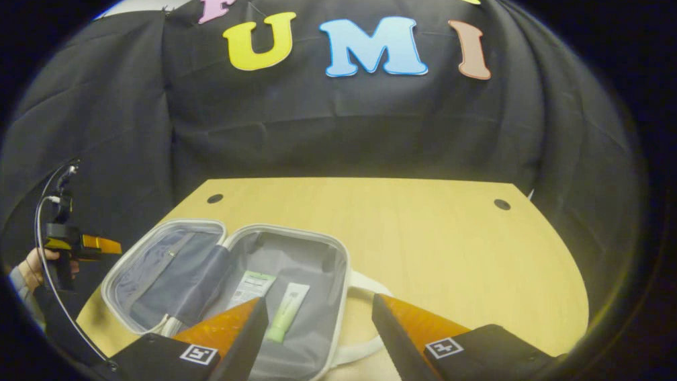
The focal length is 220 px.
[request] Looking at this photo, is the green tube at pixel (289, 301) or pixel (458, 85) farther from where the picture was taken?
[reply] pixel (458, 85)
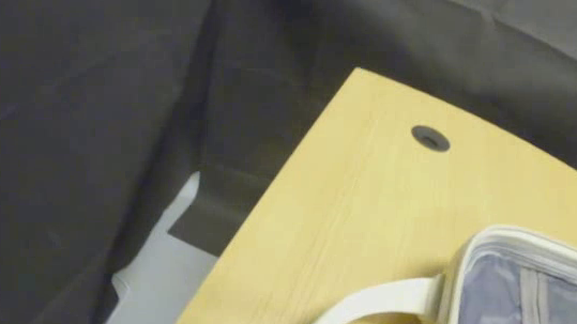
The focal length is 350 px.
[request] Looking at this photo, is pixel (534, 275) or the suitcase at pixel (549, 320) farther from where the picture was taken?
[reply] pixel (534, 275)
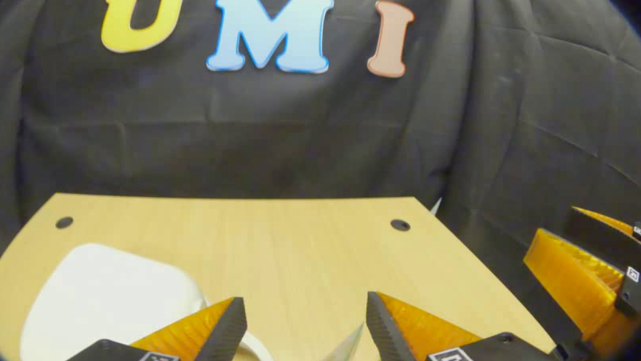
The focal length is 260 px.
[request] Looking at this photo, is the pale wooden bench at pixel (289, 250) or pixel (386, 221) farther from where the picture was taken?
[reply] pixel (386, 221)
